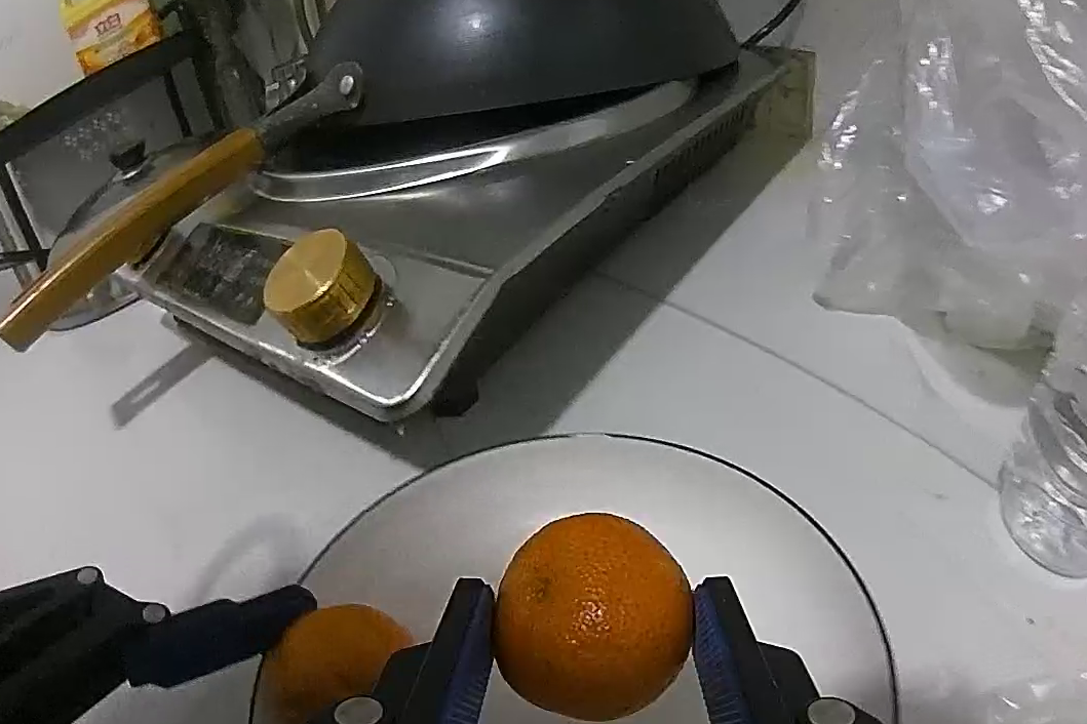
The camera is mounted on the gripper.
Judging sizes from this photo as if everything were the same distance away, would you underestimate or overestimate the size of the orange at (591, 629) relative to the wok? overestimate
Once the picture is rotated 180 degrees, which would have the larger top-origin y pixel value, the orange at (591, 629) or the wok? the wok
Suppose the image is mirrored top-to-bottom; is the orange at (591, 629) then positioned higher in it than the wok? yes
